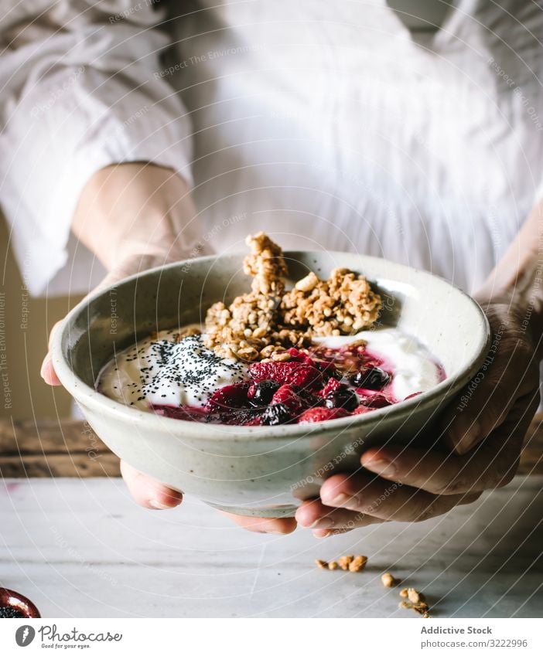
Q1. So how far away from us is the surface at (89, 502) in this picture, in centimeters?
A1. Depth: 49.3 cm.

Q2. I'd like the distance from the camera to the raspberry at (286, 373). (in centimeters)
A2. 41.0 cm or so.

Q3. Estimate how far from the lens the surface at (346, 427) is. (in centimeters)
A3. Somewhere near 33.9 cm.

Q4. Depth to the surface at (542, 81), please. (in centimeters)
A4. I'd estimate 55.0 cm.

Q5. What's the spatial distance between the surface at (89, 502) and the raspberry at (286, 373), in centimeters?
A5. Roughly 14.2 cm.

